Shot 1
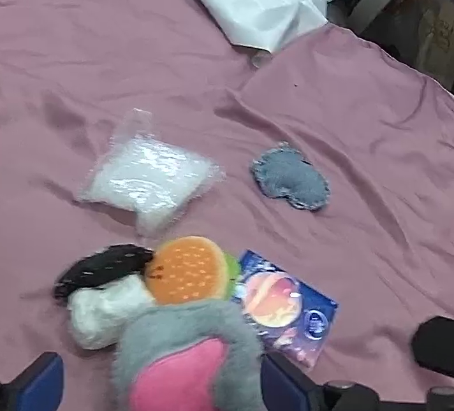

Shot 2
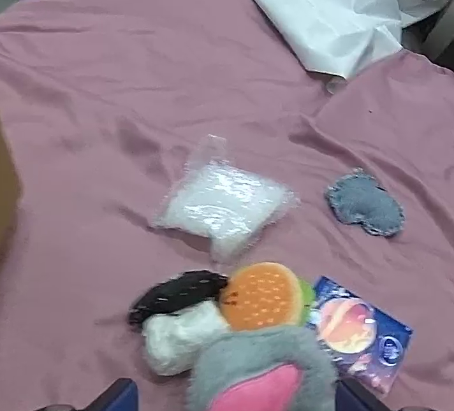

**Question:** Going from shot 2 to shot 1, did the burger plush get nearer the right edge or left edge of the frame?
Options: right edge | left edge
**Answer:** left edge

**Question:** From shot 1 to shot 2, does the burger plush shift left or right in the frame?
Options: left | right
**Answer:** right

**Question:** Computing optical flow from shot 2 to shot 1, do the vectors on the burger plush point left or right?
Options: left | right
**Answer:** left

